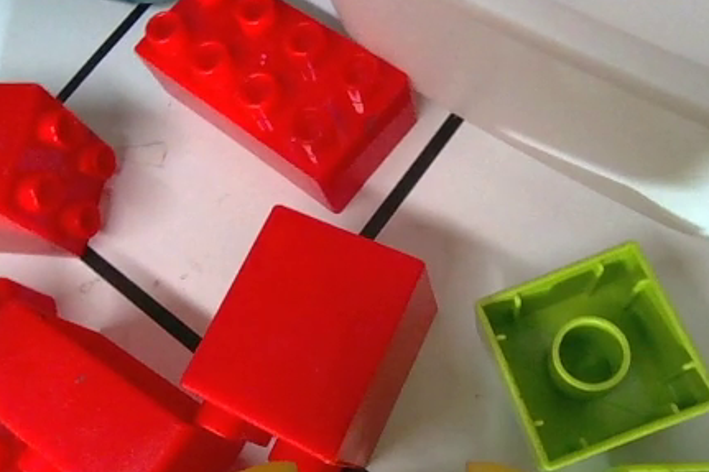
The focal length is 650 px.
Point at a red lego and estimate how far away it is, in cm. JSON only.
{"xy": [300, 94], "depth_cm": 14.4}
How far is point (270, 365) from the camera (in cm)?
11.4
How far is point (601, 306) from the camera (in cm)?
12.7
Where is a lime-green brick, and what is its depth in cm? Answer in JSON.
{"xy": [596, 354], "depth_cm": 12.0}
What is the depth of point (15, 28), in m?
0.196
